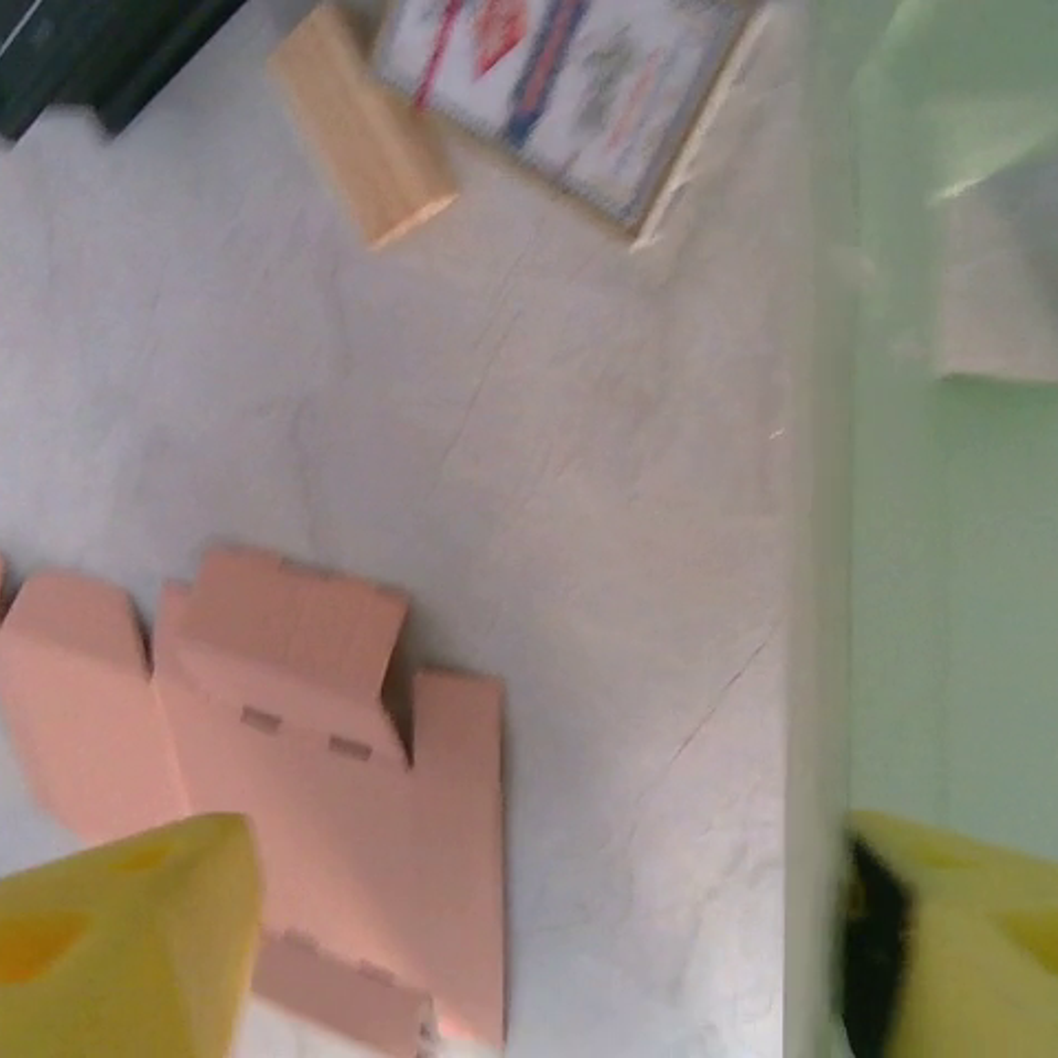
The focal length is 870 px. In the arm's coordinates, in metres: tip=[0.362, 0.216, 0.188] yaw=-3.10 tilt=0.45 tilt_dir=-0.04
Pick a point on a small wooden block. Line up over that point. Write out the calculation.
Small wooden block: at (362, 155)
Where the gripper would land: (806, 418)
Gap right in the picture: about -0.126 m
Gap up in the picture: about 0.068 m
Picture right, in the arm's axes = (cos(yaw), sin(yaw)) = (cos(-3.10), sin(-3.10)) = (-0.999, -0.042)
Picture up, in the arm's axes = (-sin(yaw), cos(yaw)) = (0.042, -0.999)
Move = gap right * picture right + gap up * picture up = -0.126 * (-0.999, -0.042) + 0.068 * (0.042, -0.999) = (0.129, -0.063) m
Target = tip + move = (0.362, 0.216) + (0.129, -0.063) = (0.491, 0.153) m
Length of the move = sqrt(0.129^2 + (-0.063)^2) = 0.144 m
Already lined up (within 0.02 m)? 0.144 >= 0.02, so no
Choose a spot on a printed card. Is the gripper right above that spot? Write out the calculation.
Printed card: at (565, 100)
Where the gripper would land: (806, 418)
Gap right in the picture: about -0.063 m
Gap up in the picture: about 0.080 m
Picture right, in the arm's axes = (cos(yaw), sin(yaw)) = (cos(-3.10), sin(-3.10)) = (-0.999, -0.042)
Picture up, in the arm's axes = (-sin(yaw), cos(yaw)) = (0.042, -0.999)
Move = gap right * picture right + gap up * picture up = -0.063 * (-0.999, -0.042) + 0.080 * (0.042, -0.999) = (0.066, -0.077) m
Target = tip + move = (0.362, 0.216) + (0.066, -0.077) = (0.428, 0.139) m
Length of the move = sqrt(0.066^2 + (-0.077)^2) = 0.101 m
Lined up (within 0.02 m)? 0.101 >= 0.02, so no
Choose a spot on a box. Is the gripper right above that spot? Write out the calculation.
Box: at (970, 618)
Where the gripper would land: (806, 418)
Gap right in the picture: about 0.049 m
Gap up in the picture: about -0.047 m
Picture right, in the arm's axes = (cos(yaw), sin(yaw)) = (cos(-3.10), sin(-3.10)) = (-0.999, -0.042)
Picture up, in the arm's axes = (-sin(yaw), cos(yaw)) = (0.042, -0.999)
Move = gap right * picture right + gap up * picture up = 0.049 * (-0.999, -0.042) + (-0.047) * (0.042, -0.999) = (-0.051, 0.045) m
Target = tip + move = (0.362, 0.216) + (-0.051, 0.045) = (0.311, 0.261) m
Length of the move = sqrt((-0.051)^2 + 0.045^2) = 0.068 m
Lined up (within 0.02 m)? 0.068 >= 0.02, so no
